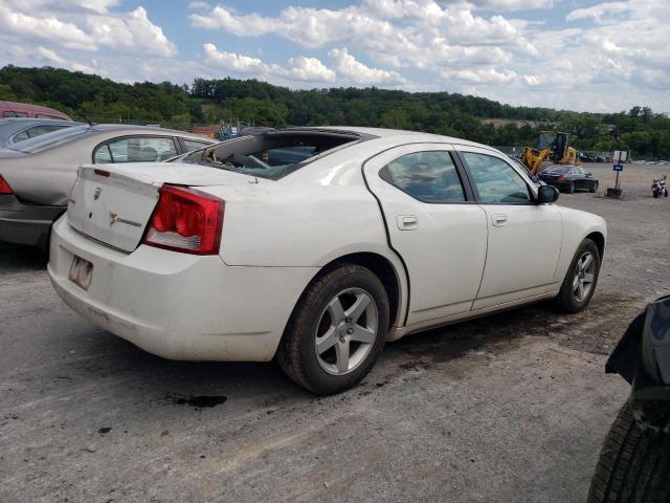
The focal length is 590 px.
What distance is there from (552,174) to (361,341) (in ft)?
85.9

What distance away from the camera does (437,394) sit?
11.3 feet

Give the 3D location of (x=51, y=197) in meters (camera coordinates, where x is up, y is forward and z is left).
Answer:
(0.51, 5.62, 2.69)

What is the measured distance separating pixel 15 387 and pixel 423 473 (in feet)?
7.34

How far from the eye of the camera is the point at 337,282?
3137 mm

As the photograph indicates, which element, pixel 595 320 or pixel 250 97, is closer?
pixel 595 320

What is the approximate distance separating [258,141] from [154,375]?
1.89 meters

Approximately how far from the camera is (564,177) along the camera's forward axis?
88.4 ft

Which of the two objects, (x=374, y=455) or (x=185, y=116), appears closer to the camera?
(x=374, y=455)

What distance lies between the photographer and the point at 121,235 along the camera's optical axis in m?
3.03

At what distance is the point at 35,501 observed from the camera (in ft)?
7.44

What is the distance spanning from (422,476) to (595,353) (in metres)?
2.35

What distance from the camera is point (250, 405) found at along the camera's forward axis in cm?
318

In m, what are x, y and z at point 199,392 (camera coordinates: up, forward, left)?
(-0.79, 3.30, 0.76)

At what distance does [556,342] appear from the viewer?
4590mm

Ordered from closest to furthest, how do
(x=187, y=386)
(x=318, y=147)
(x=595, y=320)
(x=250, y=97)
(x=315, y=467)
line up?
(x=315, y=467), (x=187, y=386), (x=318, y=147), (x=595, y=320), (x=250, y=97)

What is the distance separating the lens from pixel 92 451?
2.63 metres

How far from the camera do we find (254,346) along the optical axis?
2.96m

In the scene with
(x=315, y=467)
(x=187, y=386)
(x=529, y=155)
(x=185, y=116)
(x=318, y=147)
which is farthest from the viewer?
(x=185, y=116)

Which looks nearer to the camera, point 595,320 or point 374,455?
point 374,455

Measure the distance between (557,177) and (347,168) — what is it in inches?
1012

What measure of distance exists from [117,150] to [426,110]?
53526 millimetres

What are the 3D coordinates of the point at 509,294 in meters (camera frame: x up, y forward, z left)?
(-0.32, 4.41, -1.30)
